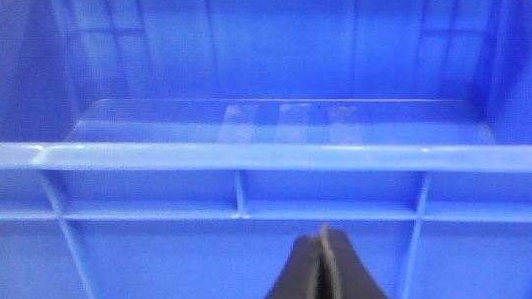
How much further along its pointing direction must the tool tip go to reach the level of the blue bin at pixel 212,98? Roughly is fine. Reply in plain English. The fingertips would draw even with the blue bin at pixel 212,98 after a forward move of 364 millimetres.
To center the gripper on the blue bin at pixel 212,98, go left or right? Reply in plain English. Aligning the TCP with the blue bin at pixel 212,98 requires a shift to the left.
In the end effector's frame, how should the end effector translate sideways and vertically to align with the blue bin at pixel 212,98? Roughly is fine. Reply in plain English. To line the gripper up with the blue bin at pixel 212,98 in its own frame, it should move 100 millimetres left and 61 millimetres down.
